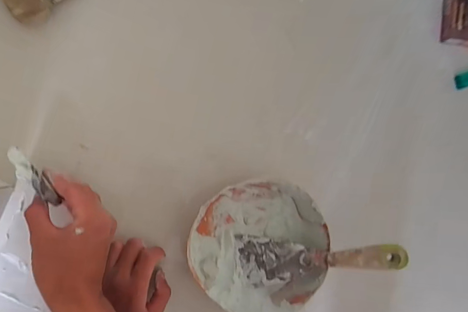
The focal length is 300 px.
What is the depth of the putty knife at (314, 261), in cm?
37.1
